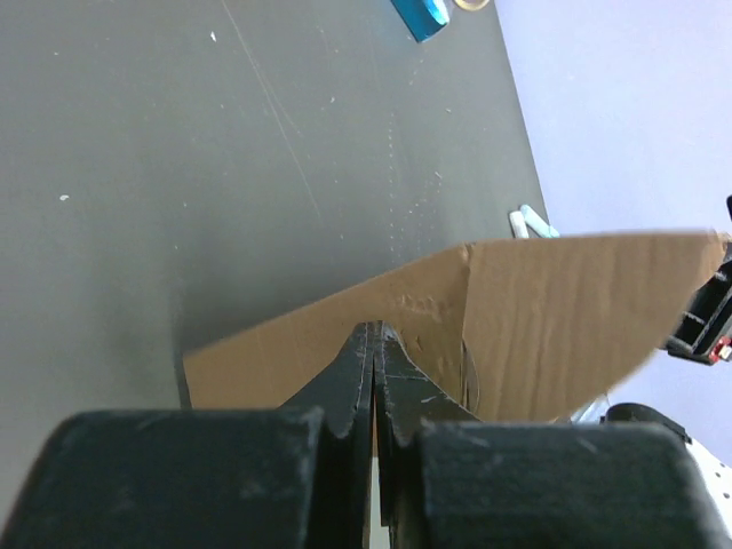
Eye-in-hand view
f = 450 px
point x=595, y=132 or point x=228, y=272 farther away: Point x=595, y=132
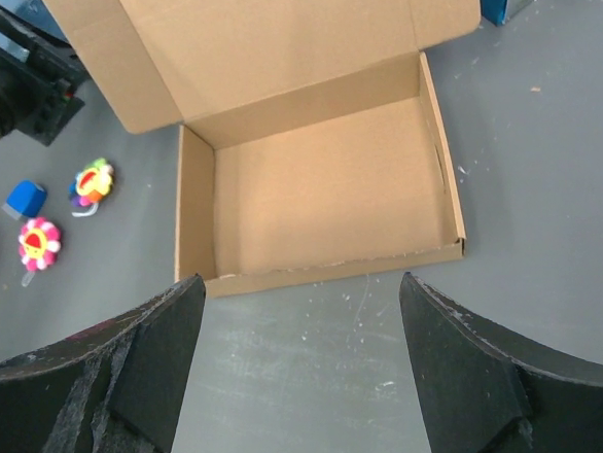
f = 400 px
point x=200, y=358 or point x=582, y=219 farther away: Point x=200, y=358
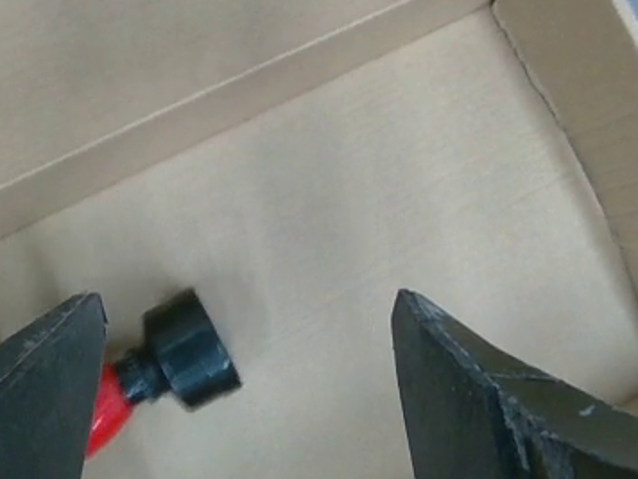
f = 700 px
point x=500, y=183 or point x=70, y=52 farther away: Point x=500, y=183
